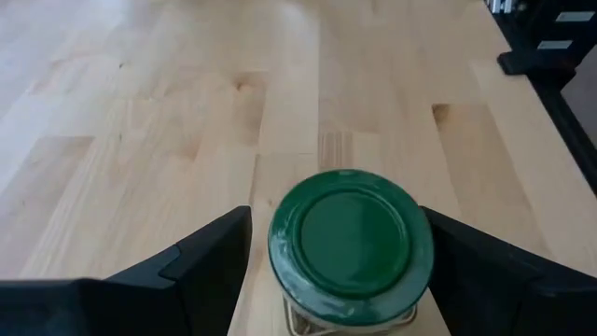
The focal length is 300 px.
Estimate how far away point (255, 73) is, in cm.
28.7
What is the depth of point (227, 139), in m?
0.242
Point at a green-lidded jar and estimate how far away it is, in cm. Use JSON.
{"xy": [351, 241], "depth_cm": 8.1}
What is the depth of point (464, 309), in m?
0.076
